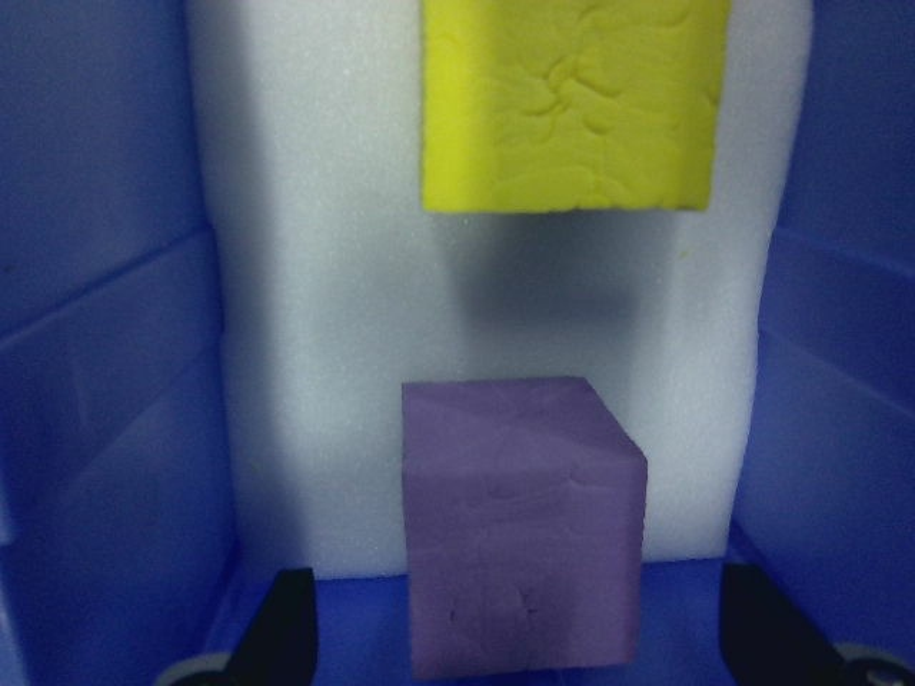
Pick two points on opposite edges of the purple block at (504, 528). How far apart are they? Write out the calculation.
Real size: about 5.7 cm
Edge pixels: (405, 532), (642, 523)
Size in pixels = sqrt((642 - 405)^2 + (532 - 523)^2) = 237 px
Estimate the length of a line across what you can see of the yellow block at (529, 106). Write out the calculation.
Real size: about 5.7 cm
Edge pixels: (422, 106), (718, 106)
Size in pixels = 718 - 422 = 296 px
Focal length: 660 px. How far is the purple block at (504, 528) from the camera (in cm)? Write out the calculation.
Depth = focal length * real size / size in pixels = 660 * 5.7 / 237 = 15.9 cm
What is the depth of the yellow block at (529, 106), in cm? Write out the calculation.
Depth = focal length * real size / size in pixels = 660 * 5.7 / 296 = 12.7 cm
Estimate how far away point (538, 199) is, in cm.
13.0
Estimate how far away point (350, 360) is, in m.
0.202
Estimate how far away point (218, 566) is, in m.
0.208
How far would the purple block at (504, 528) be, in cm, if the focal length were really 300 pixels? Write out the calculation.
Depth = focal length * real size / size in pixels = 300 * 5.7 / 237 = 7.2 cm
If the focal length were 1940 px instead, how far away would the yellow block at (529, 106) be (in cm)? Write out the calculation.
Depth = focal length * real size / size in pixels = 1940 * 5.7 / 296 = 37.4 cm
